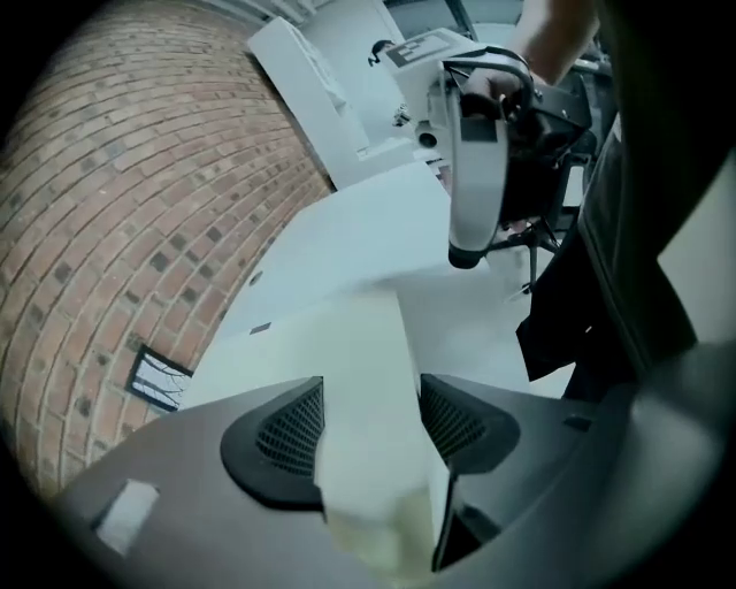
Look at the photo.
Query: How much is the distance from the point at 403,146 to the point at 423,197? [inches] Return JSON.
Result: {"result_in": 34.8}
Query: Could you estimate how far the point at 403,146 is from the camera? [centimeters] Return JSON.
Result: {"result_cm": 89.5}
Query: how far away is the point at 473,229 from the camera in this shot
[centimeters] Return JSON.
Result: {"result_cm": 8.4}
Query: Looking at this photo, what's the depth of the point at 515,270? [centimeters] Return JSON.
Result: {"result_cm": 90.0}
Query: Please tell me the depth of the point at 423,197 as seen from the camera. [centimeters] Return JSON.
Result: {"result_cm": 35.7}
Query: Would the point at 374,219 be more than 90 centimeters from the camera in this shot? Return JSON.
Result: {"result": false}
